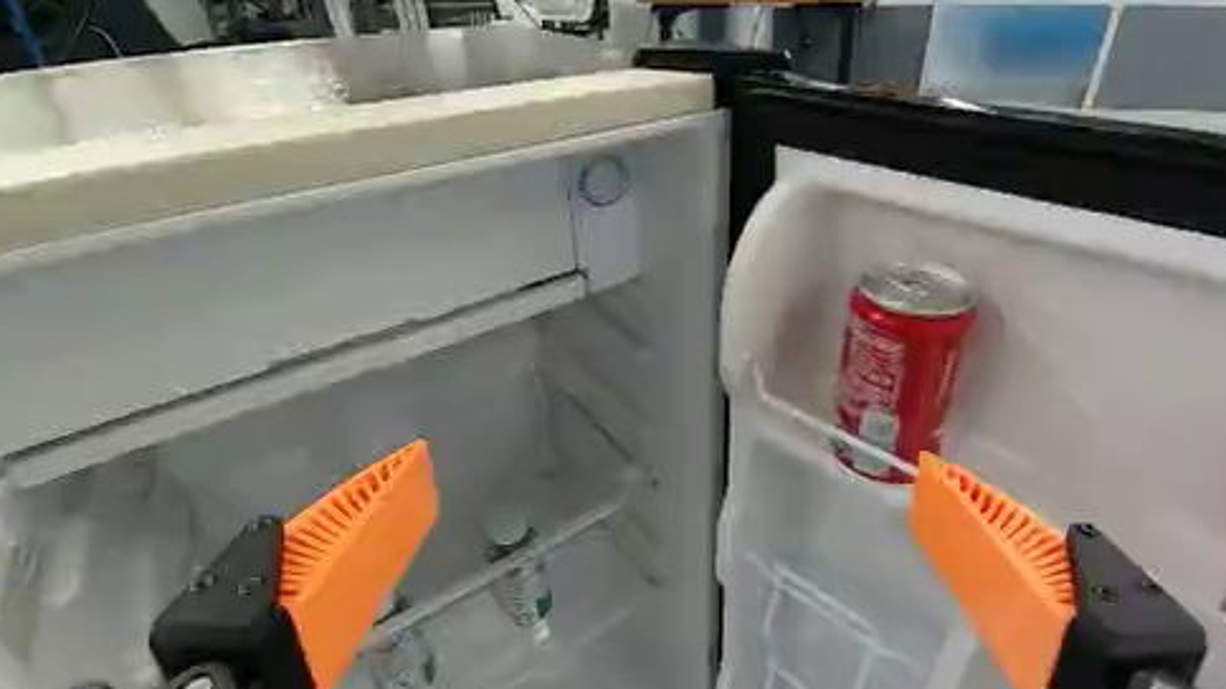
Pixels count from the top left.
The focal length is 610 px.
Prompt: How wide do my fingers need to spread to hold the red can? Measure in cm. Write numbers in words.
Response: Five centimetres

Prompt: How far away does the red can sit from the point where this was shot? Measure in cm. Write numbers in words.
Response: Twenty-seven centimetres

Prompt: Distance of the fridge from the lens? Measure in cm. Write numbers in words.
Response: Twenty-five centimetres

